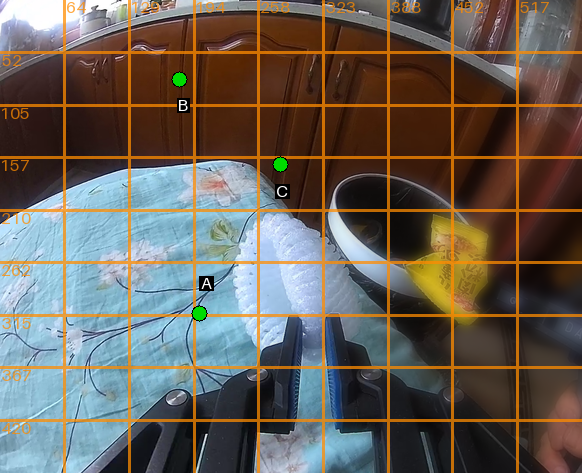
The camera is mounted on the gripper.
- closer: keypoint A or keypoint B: keypoint A
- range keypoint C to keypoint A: 66.7 cm
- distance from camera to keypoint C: 80.0 cm
